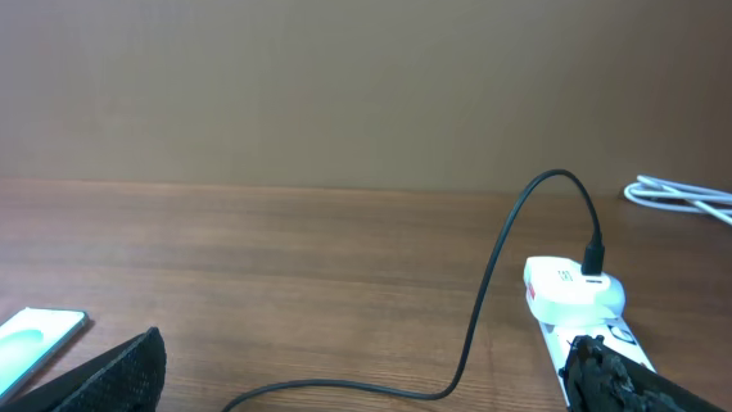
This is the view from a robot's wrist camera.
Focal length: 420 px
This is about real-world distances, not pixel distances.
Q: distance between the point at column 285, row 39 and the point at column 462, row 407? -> 49.8 cm or so.
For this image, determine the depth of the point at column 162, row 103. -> That's 62.8 cm.
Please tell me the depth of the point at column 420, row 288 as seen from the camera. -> That's 42.3 cm.
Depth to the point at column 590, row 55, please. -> 54.8 cm or so.
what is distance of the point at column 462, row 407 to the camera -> 29.7 cm from the camera.
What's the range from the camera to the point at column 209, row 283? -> Roughly 43.5 cm.
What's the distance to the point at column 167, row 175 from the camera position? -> Around 68.1 cm.
